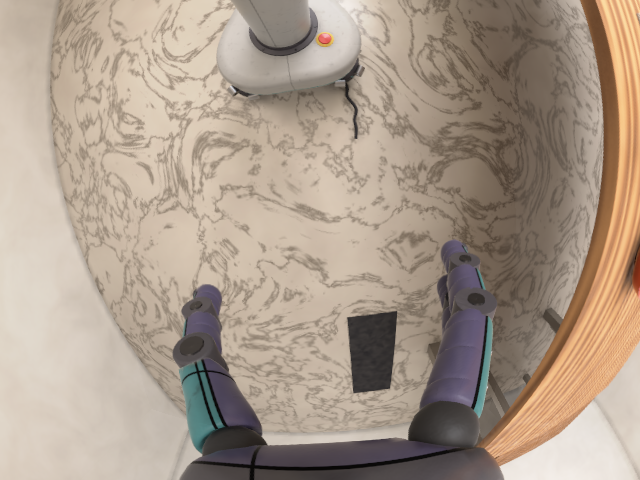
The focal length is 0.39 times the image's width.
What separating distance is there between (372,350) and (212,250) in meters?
0.971

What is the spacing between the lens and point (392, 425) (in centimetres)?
165.6

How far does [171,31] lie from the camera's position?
0.656 metres

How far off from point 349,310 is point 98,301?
5.254 feet

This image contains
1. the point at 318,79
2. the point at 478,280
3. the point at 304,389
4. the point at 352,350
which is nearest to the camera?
the point at 478,280

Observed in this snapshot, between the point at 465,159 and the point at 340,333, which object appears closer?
the point at 465,159

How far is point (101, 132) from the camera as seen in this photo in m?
0.809

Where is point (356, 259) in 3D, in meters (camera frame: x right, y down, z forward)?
(0.154, 0.082, 1.045)

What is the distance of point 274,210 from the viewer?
967 mm

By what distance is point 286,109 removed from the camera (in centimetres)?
81.7

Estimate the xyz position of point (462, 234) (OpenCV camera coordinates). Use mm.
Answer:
(636, -25, 993)

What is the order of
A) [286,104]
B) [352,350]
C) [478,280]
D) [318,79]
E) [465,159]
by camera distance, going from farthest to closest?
1. [352,350]
2. [465,159]
3. [286,104]
4. [318,79]
5. [478,280]

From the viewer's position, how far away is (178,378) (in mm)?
1461

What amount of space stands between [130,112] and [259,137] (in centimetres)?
65.3

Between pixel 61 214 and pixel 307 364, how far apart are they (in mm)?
1749

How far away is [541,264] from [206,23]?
2.056 m

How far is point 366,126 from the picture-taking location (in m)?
0.838

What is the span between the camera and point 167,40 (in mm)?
672

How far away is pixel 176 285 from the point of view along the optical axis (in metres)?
1.121

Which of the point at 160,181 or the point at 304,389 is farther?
the point at 304,389

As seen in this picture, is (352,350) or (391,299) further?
(352,350)

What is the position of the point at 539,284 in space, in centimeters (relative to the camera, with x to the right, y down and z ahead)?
(135.5, 27.5, 110.7)

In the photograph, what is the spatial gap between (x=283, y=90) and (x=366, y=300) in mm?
928
